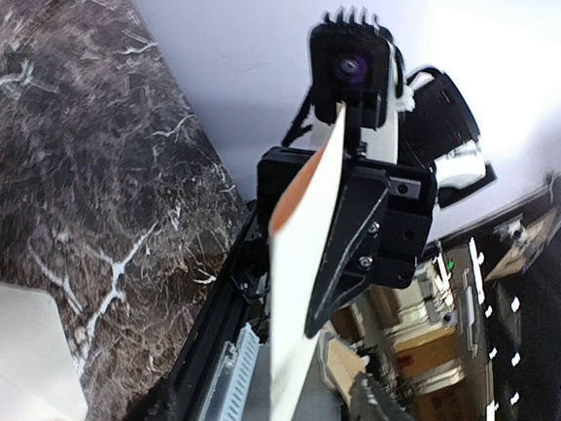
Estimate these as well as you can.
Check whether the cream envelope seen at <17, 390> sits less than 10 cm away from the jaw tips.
No
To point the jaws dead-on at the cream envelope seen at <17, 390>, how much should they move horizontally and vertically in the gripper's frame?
Left: 16.1 cm; down: 8.3 cm
